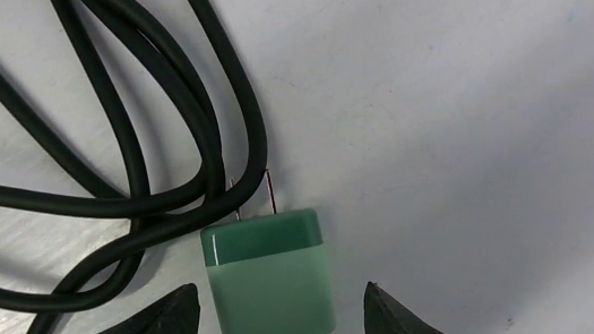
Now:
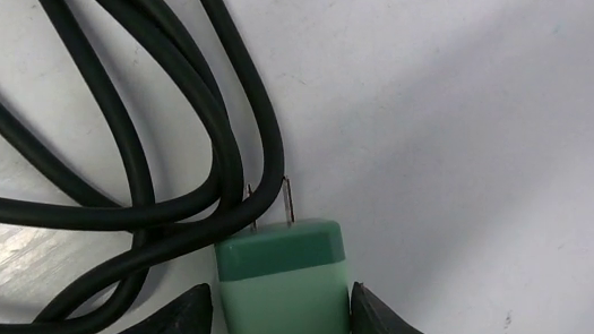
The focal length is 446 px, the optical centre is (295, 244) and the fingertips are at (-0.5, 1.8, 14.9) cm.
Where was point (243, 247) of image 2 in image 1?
[224, 233]
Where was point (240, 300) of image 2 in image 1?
[223, 282]
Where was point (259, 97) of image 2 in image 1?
[247, 101]
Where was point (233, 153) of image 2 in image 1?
[213, 150]
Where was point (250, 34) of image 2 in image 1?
[242, 42]
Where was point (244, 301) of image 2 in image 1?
[228, 283]
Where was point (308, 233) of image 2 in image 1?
[285, 220]
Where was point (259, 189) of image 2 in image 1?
[241, 182]
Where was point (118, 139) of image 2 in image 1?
[118, 140]
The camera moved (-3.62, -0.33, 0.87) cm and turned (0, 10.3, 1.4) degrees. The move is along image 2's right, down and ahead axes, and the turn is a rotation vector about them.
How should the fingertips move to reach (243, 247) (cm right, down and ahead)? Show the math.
Match in image 1: (224, 233)
Lens distortion: small
Without the rotation = (224, 233) rotated by (0, -10.3, -1.4) degrees = (138, 235)
Shift in x = 138 - 243 = -105 px
Pixels from centre = 138 - 295 = -157 px
Depth = (focal length · move right - pixels from centre · move ahead) / shift = (446 · (-3.62) - (-157) · 0.87) / (-105) = (-1614.52 - (-136.59)) / (-105) = -1477.93 / (-105) = 14.1 cm
Right of the camera = (x - centre x) · depth / focal length = (243 - 295) · 14.1 / 446 = -1.6 cm
Down from the camera = (y - centre y) · depth / focal length = (247 - 244) · 14.1 / 446 = 0.1 cm
Offset = (right, down, depth) - fingertips = (-1.6, 0.1, 14.1) - (-0.5, 1.8, 14.9) = (-1.1, -1.7, -0.8) cm
Between the fingers? no
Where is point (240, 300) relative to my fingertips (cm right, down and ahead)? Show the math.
Match in image 1: (223, 282)
Lens distortion: small
Without the rotation = (223, 282) rotated by (0, -10.3, -1.4) degrees = (138, 287)
Shift in x = 138 - 240 = -102 px
Pixels from centre = 138 - 295 = -157 px
Depth = (focal length · move right - pixels from centre · move ahead) / shift = (446 · (-3.62) - (-157) · 0.87) / (-102) = (-1614.52 - (-136.59)) / (-102) = -1477.93 / (-102) = 14.5 cm
Right of the camera = (x - centre x) · depth / focal length = (240 - 295) · 14.5 / 446 = -1.8 cm
Down from the camera = (y - centre y) · depth / focal length = (300 - 244) · 14.5 / 446 = 1.8 cm
Offset = (right, down, depth) - fingertips = (-1.8, 1.8, 14.5) - (-0.5, 1.8, 14.9) = (-1.3, 0.0, -0.4) cm
Between the fingers? yes
